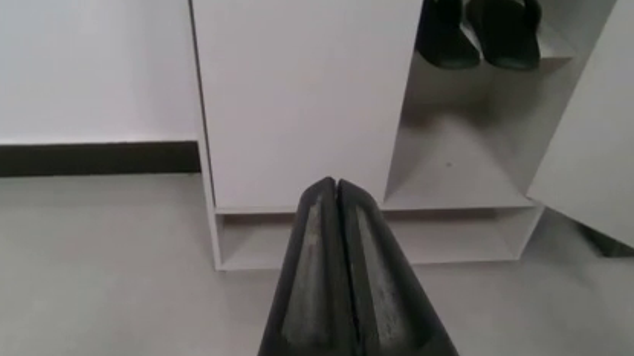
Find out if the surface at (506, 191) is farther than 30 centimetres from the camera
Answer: Yes.
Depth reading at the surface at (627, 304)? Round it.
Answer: 87 centimetres.
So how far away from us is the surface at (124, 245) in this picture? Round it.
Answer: 84 centimetres.
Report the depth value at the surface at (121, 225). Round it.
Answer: 87 centimetres.
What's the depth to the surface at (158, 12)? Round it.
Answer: 80 centimetres.
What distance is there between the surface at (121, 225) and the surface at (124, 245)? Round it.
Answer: 5 centimetres.
